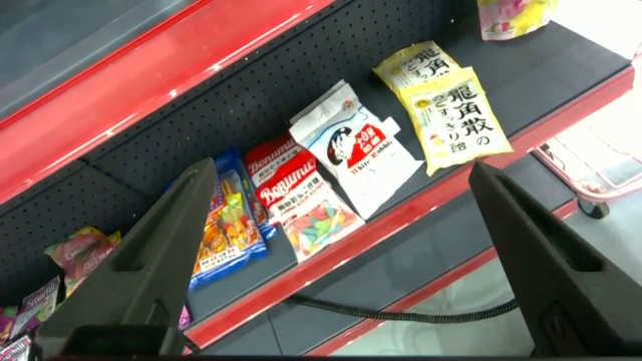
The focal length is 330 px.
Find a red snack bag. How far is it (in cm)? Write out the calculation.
Position in the image: (299, 199)
Edges: (277, 170), (332, 242)
Apparent size = √((332 − 277)² + (242 − 170)²) = 91 px
Physical size ≈ 16.2 cm
Depth = focal length × physical size / apparent size = 330 × 16.2 / 91 = 58.7 cm
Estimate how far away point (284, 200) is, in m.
0.570
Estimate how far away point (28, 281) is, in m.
0.726
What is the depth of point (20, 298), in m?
0.734
